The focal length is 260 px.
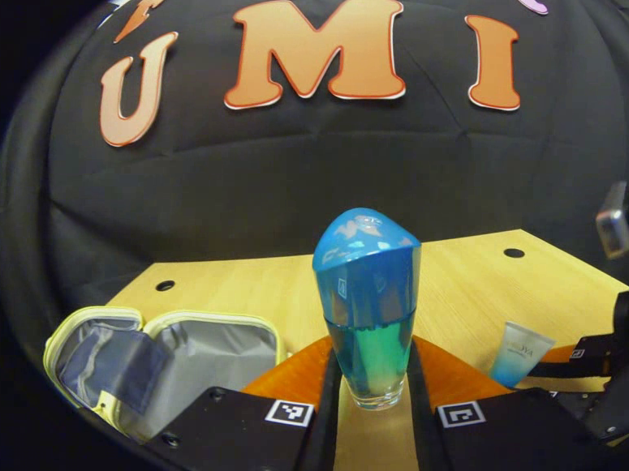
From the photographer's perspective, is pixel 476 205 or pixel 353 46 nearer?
pixel 353 46

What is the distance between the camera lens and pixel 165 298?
0.488 meters

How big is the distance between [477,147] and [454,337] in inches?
18.25

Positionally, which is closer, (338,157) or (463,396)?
(463,396)

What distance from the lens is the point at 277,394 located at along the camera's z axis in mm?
86

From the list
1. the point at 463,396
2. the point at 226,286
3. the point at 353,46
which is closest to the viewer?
the point at 463,396

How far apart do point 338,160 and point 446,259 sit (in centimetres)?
33.2

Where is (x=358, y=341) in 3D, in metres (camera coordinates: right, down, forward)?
(0.016, 0.051, 0.098)

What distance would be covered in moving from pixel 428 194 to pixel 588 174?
59.9 centimetres

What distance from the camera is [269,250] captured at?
62.6 cm

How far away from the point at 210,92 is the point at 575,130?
966mm

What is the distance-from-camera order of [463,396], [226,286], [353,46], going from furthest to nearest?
1. [226,286]
2. [353,46]
3. [463,396]

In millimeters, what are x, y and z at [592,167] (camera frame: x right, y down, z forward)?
(857, -240, 415)

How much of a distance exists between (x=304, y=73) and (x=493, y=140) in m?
0.454

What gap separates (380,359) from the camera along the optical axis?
0.336ft

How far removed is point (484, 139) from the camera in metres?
0.447

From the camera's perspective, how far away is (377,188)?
525mm

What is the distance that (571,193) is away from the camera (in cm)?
47.0

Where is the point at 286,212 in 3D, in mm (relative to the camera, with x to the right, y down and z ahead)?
(-64, -56, 567)

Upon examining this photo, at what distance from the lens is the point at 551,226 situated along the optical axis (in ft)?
1.749

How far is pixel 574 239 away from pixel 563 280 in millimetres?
456

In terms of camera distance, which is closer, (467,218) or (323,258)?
(323,258)

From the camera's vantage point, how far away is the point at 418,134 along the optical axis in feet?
1.501
